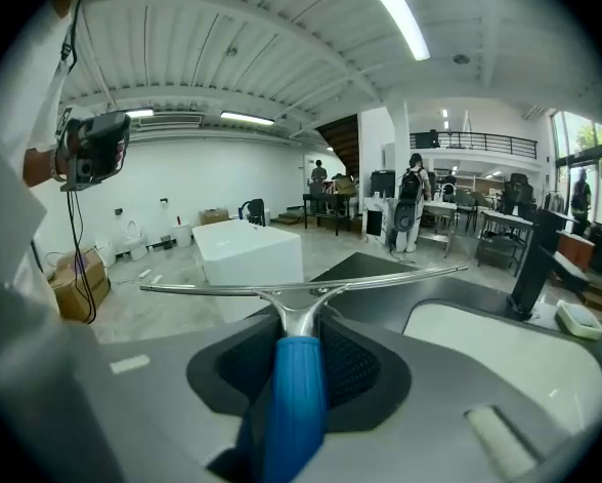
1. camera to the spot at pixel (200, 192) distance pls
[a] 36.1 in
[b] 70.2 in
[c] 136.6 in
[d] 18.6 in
c
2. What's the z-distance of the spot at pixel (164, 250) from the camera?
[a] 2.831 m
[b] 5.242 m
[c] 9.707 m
a
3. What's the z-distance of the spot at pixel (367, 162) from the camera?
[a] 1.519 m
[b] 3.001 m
b
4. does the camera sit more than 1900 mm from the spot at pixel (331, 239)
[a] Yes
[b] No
a
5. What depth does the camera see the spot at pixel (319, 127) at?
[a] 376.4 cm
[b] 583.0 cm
a
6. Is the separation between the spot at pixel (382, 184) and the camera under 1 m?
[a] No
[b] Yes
a
